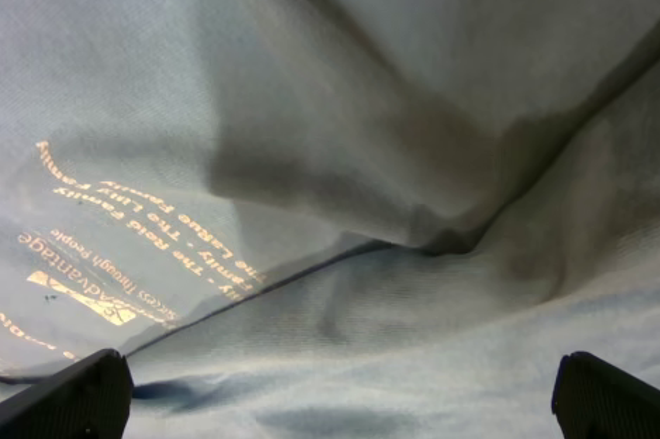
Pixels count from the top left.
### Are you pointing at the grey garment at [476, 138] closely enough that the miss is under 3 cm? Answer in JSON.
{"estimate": false}

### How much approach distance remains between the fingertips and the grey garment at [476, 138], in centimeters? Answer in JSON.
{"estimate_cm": 3.3}

